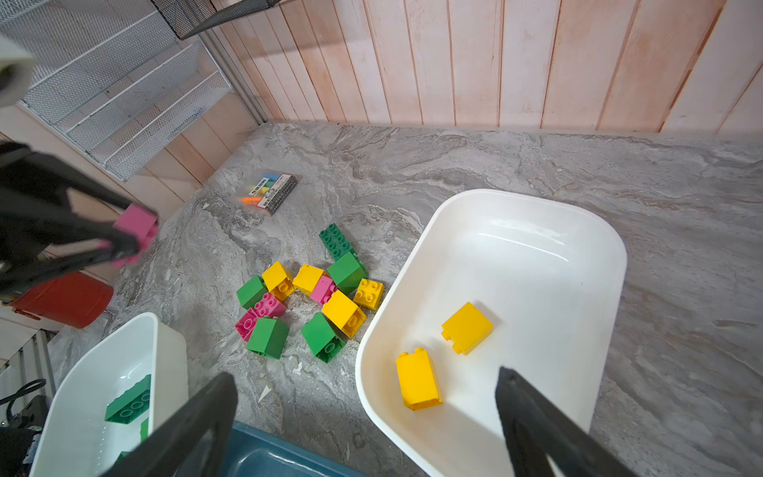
[request] Relative to my gripper, is the wedged pink brick at pixel (324, 289) on the left or the right?
[reply] left
[request] How much distance separates the camera from the wedged pink brick at pixel (324, 289)? (in cm) Just the number.
[reply] 34.4
[request] is the bright green square brick at pixel (266, 343) on the gripper's right side
Answer yes or no.
[reply] no
[request] How far forward along the approach axis does the bright green square brick at pixel (266, 343) sit relative to the gripper's fingertips? (in cm) Just the number.
[reply] 17.6
